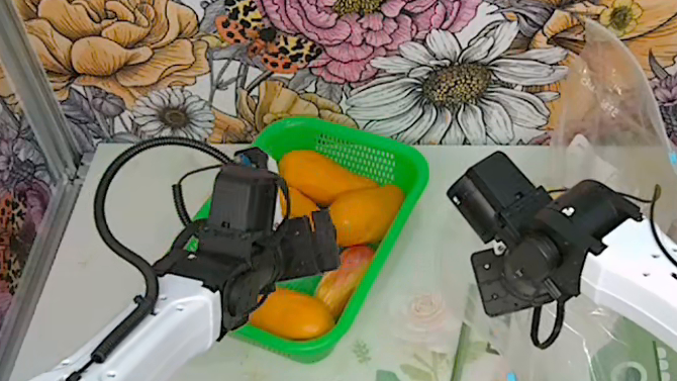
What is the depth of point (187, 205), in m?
0.80
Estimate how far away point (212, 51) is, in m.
1.13
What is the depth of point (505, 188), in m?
0.66
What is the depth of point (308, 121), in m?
1.20
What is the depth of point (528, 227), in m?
0.61
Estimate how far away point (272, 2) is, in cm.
106.3
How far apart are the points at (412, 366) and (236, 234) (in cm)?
38.0
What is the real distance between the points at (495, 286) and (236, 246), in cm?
25.7
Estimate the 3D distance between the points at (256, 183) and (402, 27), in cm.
47.8
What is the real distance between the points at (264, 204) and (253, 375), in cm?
34.7
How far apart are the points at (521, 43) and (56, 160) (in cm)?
76.4
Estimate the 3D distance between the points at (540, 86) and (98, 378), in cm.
84.9
